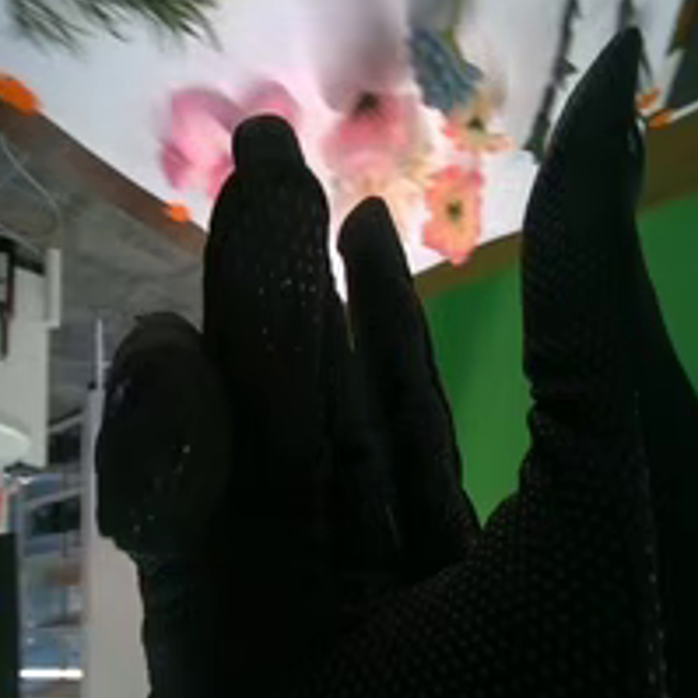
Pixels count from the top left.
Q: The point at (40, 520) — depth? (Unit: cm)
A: ~367.4 cm.
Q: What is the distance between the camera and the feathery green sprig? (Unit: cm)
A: ~16.5 cm.
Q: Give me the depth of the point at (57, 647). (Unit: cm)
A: ~345.8 cm.
